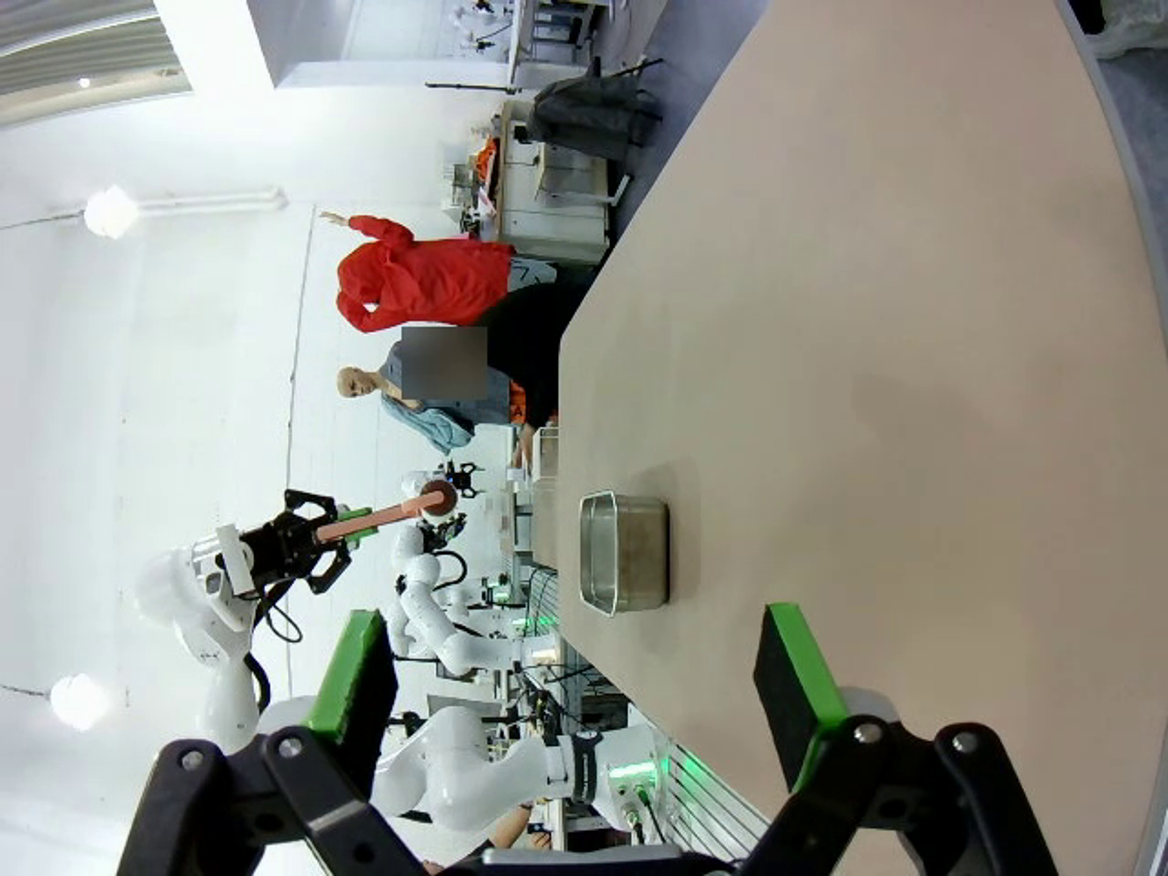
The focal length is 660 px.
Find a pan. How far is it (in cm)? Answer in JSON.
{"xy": [623, 552], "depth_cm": 61.4}
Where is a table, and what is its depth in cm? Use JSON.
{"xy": [911, 327], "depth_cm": 29.9}
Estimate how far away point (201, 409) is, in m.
4.293
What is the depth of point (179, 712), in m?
4.080
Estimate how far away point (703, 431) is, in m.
0.564
